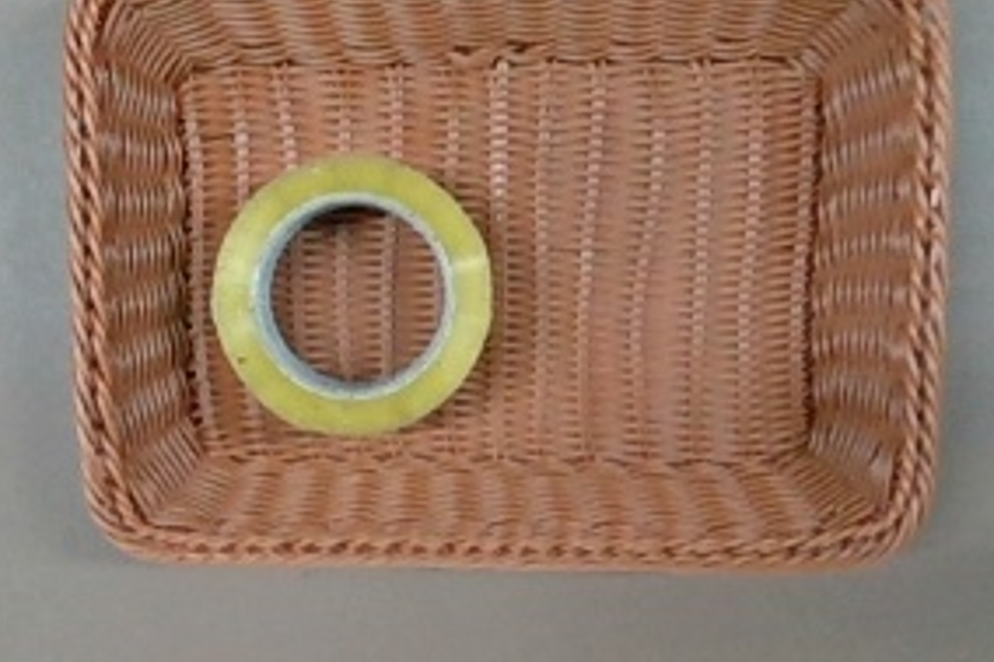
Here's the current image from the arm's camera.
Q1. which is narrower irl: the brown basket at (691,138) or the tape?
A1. tape

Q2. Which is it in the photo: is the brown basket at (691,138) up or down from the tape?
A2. up

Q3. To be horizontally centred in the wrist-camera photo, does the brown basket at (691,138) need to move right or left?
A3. left

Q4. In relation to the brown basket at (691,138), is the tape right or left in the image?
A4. left

